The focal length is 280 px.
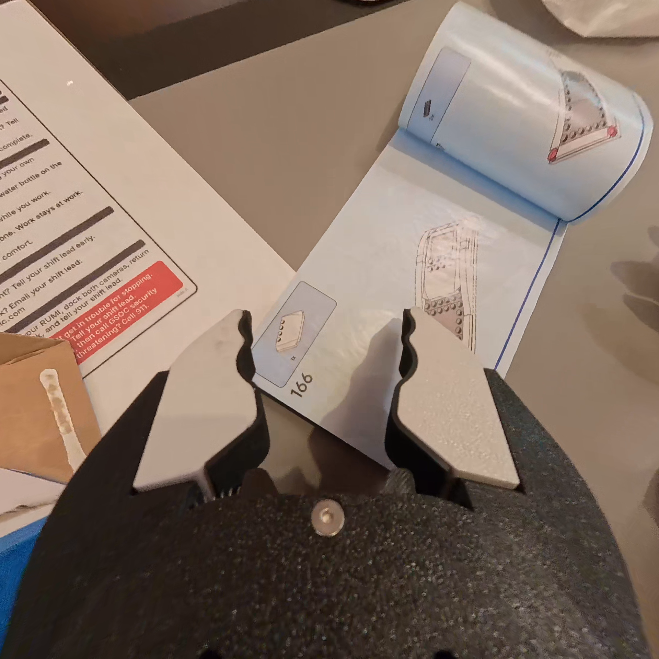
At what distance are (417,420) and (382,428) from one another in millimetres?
74

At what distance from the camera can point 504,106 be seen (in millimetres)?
145

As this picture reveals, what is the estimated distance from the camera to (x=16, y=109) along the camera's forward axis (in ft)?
0.53

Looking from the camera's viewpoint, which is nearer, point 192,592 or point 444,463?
point 192,592

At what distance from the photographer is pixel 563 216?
0.17 metres

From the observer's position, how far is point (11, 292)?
139 millimetres

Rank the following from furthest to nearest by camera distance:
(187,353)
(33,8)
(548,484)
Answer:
(33,8), (187,353), (548,484)

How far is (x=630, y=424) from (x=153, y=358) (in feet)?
0.86

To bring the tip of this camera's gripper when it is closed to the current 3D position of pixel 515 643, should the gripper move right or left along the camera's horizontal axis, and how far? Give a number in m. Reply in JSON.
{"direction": "right", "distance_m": 0.025}

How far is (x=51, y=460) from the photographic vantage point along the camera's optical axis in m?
0.12

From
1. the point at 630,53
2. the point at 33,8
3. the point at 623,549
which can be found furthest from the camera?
the point at 630,53

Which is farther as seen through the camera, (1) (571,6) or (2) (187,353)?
(1) (571,6)

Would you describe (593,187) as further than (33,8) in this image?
No

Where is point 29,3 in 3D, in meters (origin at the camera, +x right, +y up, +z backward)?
(-0.194, 0.211, -0.179)

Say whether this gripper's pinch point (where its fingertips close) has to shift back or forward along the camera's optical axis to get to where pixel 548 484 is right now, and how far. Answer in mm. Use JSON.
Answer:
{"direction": "back", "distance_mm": 86}

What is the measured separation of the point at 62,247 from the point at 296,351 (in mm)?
136

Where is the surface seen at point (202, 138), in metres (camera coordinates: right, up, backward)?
(-0.078, 0.118, -0.171)

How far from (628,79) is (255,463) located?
386 millimetres

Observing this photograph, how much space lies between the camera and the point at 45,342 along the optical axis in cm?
12.8

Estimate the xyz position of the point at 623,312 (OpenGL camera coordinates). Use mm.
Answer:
(185, 10, -174)

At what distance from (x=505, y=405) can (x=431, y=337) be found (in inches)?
1.34

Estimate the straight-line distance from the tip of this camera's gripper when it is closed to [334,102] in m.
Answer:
0.15

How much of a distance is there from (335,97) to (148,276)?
0.557 feet

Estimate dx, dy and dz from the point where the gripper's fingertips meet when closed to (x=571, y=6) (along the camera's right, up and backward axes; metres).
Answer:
(0.179, 0.228, -0.059)

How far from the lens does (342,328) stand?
0.493 ft

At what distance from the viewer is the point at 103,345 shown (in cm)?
13.8

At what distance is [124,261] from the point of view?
0.15m
